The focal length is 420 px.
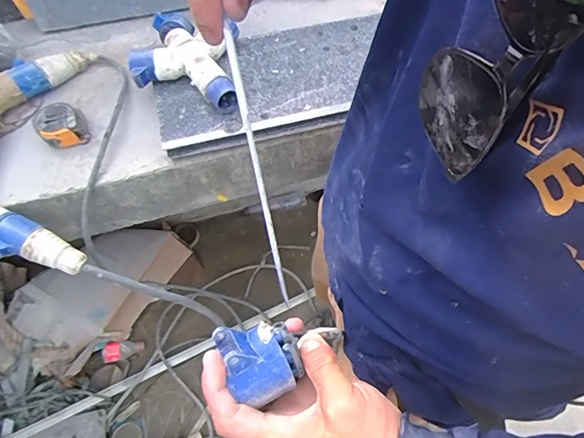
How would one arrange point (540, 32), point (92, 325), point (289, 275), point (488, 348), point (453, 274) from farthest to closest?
point (289, 275), point (92, 325), point (488, 348), point (453, 274), point (540, 32)

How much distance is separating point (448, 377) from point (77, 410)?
3.668 feet

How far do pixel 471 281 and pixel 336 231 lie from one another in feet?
0.494

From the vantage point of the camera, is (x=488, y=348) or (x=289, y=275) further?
(x=289, y=275)

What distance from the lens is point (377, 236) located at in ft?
0.974

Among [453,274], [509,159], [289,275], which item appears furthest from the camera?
[289,275]

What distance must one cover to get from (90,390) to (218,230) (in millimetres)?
581

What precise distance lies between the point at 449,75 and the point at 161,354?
3.918 ft

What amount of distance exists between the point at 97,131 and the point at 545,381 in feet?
2.376

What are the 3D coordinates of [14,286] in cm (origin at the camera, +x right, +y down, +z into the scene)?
(-79.5, 19.5, 126.6)

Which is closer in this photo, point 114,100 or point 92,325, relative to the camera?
point 114,100

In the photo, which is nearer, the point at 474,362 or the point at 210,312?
the point at 474,362

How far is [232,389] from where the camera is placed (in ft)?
0.872

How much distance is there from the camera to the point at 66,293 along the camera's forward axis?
1.161 m

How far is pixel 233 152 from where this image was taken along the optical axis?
0.686 m

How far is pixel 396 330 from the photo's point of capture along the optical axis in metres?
0.341

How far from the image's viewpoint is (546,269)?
188 millimetres

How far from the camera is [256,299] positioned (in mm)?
1285

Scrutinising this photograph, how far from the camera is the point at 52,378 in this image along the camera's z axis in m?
1.171

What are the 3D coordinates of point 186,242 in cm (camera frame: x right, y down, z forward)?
(-34.2, 7.7, 139.1)

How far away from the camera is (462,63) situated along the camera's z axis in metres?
0.185

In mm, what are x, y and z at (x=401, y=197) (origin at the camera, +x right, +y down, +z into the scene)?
(74, -14, 276)

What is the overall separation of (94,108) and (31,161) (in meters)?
0.132
